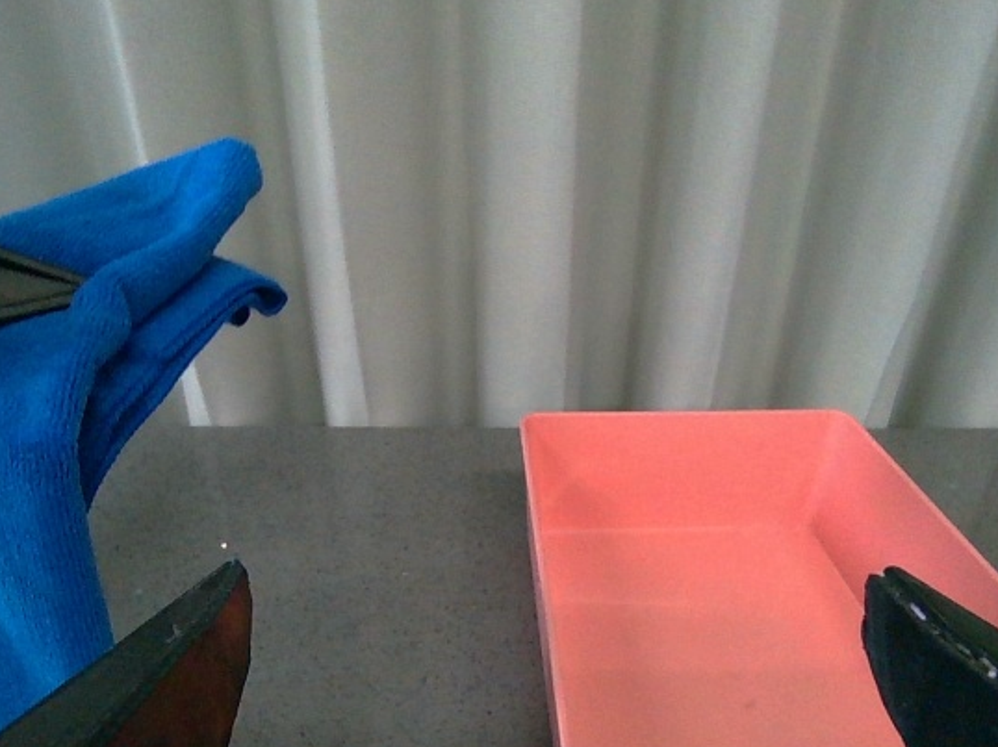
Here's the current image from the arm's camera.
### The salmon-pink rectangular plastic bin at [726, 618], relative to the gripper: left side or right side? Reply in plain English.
With respect to the fingers, the salmon-pink rectangular plastic bin at [726, 618] is located on the right.

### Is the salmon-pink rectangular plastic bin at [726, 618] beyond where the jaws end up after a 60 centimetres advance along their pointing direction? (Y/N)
N

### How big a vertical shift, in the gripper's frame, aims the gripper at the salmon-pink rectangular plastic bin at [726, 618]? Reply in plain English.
To bring the jaws onto the salmon-pink rectangular plastic bin at [726, 618] vertically in the wrist view, the gripper should travel 29.1 centimetres down.

